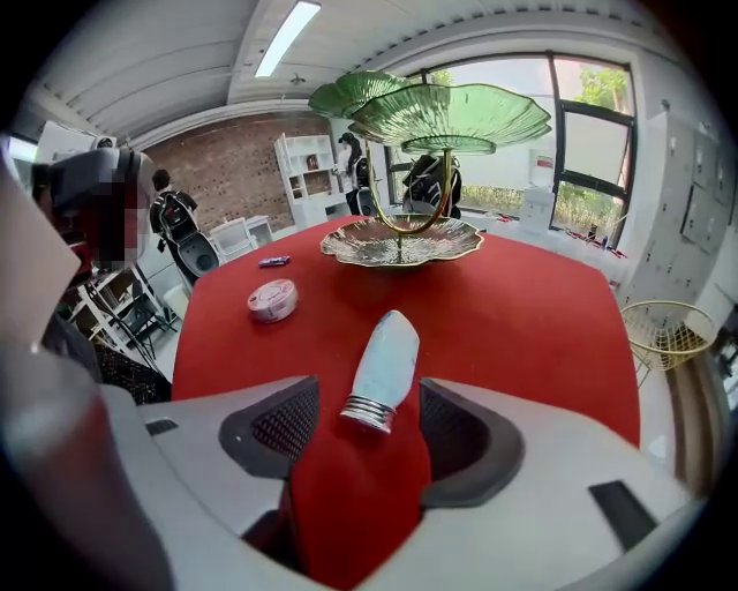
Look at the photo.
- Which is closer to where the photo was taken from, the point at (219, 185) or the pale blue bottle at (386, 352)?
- the pale blue bottle at (386, 352)
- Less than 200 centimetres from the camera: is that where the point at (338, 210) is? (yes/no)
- no
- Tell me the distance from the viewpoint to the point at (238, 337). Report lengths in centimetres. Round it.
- 19 centimetres
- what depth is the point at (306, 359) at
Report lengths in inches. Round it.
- 6 inches
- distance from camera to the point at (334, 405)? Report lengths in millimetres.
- 116 millimetres
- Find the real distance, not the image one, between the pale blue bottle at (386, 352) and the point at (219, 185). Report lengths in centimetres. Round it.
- 350 centimetres
